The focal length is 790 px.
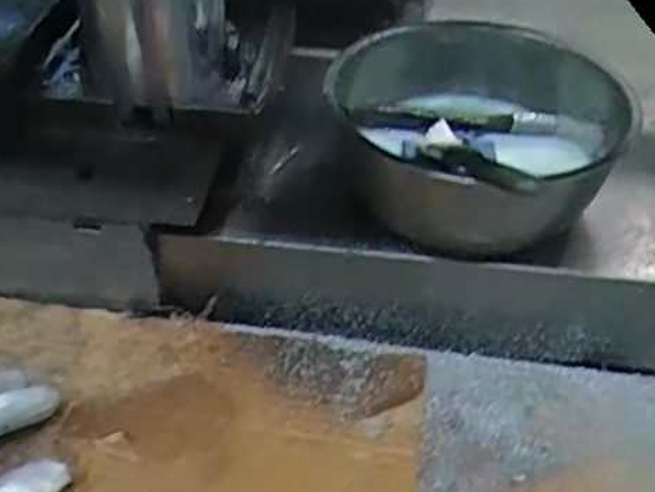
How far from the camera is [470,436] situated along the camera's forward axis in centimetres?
44.9

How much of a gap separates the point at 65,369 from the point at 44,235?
0.276 feet

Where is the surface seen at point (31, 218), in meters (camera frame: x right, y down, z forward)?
(-0.181, -0.017, 0.478)

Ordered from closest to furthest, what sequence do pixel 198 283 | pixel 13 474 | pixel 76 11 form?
pixel 13 474 → pixel 76 11 → pixel 198 283

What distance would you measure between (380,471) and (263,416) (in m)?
0.07

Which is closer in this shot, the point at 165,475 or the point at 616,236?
the point at 165,475

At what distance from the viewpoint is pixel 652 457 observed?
0.44 meters

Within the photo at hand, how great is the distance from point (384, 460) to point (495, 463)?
63 mm

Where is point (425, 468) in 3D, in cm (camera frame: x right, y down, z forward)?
(5.3, 12.2, 42.9)

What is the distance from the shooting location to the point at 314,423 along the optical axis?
44.6 cm

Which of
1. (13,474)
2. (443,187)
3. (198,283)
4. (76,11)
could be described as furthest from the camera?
(198,283)

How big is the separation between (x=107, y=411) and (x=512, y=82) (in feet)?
1.09

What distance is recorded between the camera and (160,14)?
482 mm

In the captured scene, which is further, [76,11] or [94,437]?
[76,11]

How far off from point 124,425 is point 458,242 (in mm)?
223

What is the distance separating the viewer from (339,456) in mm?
430

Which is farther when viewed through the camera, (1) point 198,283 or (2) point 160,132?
(1) point 198,283

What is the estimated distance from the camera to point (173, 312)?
51.5 cm

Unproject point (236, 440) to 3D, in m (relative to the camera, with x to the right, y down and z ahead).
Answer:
(-0.050, 0.108, 0.433)

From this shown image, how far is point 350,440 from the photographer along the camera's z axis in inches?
17.25

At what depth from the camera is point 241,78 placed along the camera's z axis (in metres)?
0.51

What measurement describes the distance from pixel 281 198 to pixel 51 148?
15.5 cm

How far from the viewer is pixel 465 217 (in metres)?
0.46
